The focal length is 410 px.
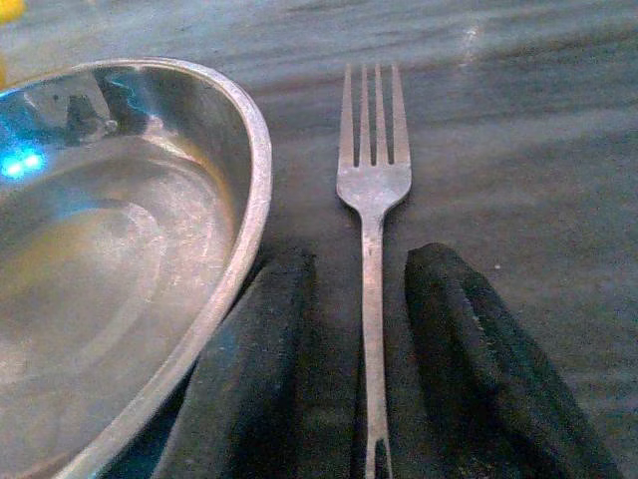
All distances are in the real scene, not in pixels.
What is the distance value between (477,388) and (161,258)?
9.8 cm

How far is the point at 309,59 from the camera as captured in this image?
0.19 m

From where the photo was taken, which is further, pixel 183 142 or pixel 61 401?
pixel 183 142

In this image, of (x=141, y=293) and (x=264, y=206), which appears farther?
(x=141, y=293)

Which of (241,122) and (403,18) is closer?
(241,122)

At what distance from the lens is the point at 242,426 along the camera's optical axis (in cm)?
5.5

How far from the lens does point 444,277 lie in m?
0.09

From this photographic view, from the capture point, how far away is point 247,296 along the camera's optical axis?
0.07 meters

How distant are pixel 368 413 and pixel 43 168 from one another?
0.15 metres

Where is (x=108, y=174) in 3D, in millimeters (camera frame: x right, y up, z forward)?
(-81, 23, 154)

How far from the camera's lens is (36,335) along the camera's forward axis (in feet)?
0.37

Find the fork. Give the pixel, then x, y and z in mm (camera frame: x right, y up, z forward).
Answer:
(372, 199), at (16, 10, 120)

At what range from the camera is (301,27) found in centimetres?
21.9

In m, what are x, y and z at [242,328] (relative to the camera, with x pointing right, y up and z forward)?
(-0.012, -0.016, 0.066)

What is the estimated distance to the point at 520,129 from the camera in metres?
0.14

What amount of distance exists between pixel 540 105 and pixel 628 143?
0.101ft

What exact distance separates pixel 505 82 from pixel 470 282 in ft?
0.35

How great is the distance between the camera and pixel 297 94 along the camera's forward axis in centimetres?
17.3
